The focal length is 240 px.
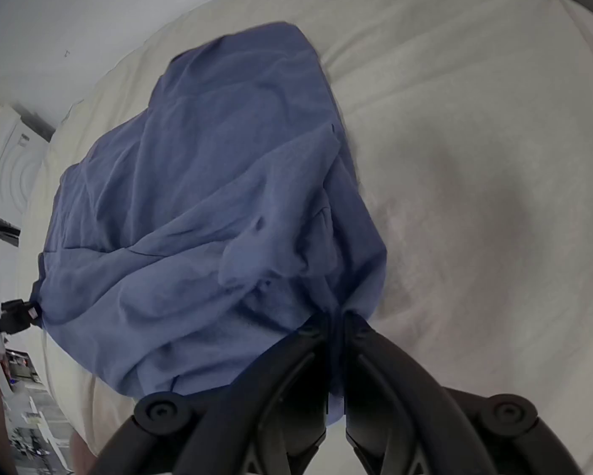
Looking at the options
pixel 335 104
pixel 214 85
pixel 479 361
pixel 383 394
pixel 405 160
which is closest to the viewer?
pixel 383 394

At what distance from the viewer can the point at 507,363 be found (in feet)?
0.266

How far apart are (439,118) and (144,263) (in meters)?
0.230

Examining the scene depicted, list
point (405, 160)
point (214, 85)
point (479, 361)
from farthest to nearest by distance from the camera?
point (214, 85)
point (405, 160)
point (479, 361)

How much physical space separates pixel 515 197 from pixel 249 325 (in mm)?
171

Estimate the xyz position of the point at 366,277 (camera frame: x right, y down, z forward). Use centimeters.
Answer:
(3.5, 2.1, 11.8)

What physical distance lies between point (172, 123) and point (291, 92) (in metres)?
0.108

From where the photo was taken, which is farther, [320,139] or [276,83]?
[276,83]

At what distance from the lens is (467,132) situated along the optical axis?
0.112 m

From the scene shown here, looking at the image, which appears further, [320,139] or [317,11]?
[317,11]

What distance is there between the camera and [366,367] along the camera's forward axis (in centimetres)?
6.9

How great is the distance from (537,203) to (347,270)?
11.9cm

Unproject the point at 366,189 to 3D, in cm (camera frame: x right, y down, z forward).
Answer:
(4.0, -2.8, 13.1)

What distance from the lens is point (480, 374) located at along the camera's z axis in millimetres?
87

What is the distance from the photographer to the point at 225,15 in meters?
0.309

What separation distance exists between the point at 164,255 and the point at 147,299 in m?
0.033

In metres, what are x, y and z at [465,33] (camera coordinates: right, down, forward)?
(0.135, -0.171, 0.114)

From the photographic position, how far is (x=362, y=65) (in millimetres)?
148

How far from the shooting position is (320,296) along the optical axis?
0.380 ft

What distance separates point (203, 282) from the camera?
138 mm

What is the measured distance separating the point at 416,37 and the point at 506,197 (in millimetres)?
151

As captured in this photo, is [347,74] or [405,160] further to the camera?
[347,74]

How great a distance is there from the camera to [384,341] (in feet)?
0.262
